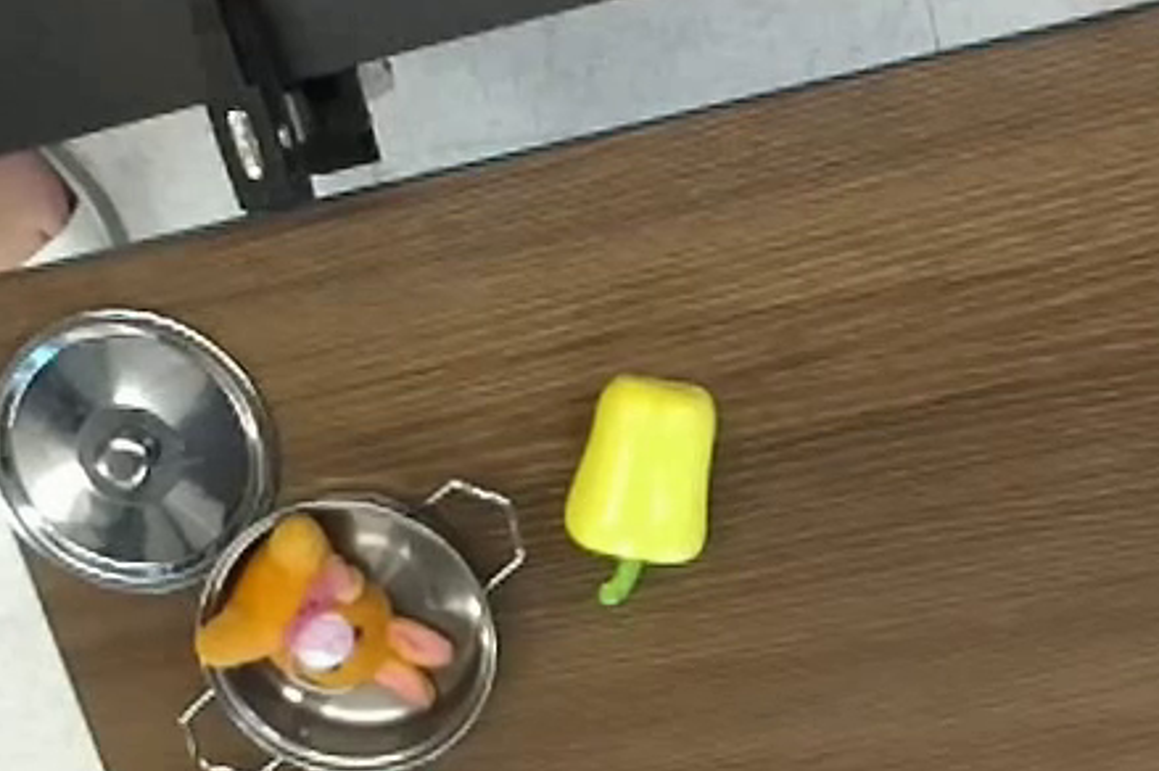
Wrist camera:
[request] Estimate the distance that separates the lid at pixel <130, 447> and the plush toy at pixel <304, 619>.
[reply] 8.8 centimetres.
[request] Looking at the picture, what's the actual width of the lid?
[reply] 9.0 centimetres.
[request] What is the depth value of the plush toy?
[reply] 63.3 centimetres.
[request] Tell me how far into the scene the yellow pepper sits, measured from the camera.
[reply] 59.5 centimetres.
[request] Guess how far the silver pot at pixel <328, 730> is from the lens.
[reply] 68.3 centimetres.
